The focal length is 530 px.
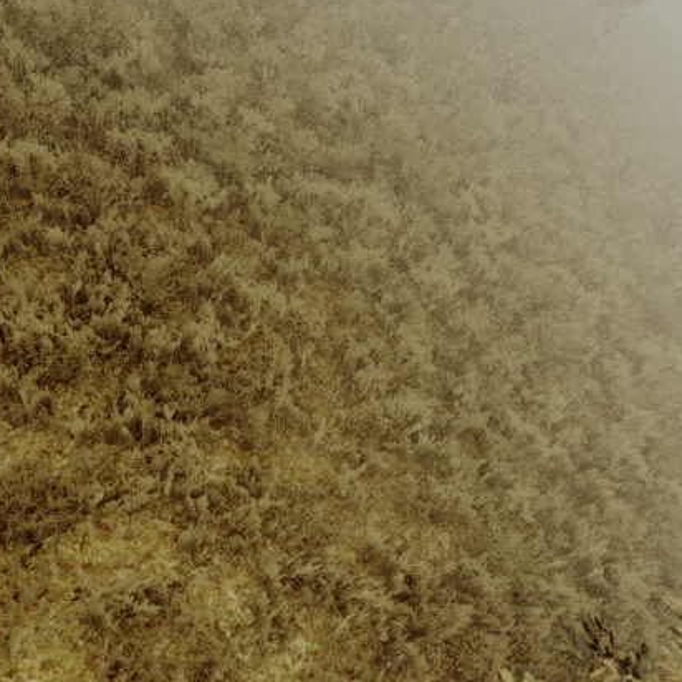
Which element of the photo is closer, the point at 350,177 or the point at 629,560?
the point at 629,560

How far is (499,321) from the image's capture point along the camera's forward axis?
7074 millimetres

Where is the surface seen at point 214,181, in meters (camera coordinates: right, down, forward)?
(-1.40, -1.76, 6.00)

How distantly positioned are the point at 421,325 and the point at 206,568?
3374 millimetres

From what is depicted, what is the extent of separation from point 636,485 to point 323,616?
4272 mm

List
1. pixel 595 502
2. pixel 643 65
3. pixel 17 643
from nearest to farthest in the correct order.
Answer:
pixel 17 643 < pixel 595 502 < pixel 643 65

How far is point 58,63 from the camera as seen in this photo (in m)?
6.45

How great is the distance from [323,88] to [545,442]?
19.9 ft

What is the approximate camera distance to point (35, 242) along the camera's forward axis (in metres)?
5.05

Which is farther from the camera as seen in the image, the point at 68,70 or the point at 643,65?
the point at 643,65

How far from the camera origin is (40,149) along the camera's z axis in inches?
196

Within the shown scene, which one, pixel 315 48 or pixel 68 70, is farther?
pixel 315 48

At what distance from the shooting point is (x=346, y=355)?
538cm

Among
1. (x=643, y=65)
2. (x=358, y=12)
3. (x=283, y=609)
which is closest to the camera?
(x=283, y=609)

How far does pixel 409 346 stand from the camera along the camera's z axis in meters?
5.57

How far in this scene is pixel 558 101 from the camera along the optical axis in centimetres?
1286

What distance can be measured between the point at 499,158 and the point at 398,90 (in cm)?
226

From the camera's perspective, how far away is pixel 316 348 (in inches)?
224

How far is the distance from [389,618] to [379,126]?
7138mm

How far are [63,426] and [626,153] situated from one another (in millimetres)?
14266

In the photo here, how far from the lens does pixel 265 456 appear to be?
4703mm

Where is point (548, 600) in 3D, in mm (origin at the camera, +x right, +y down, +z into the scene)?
(1869, 2332, 4604)
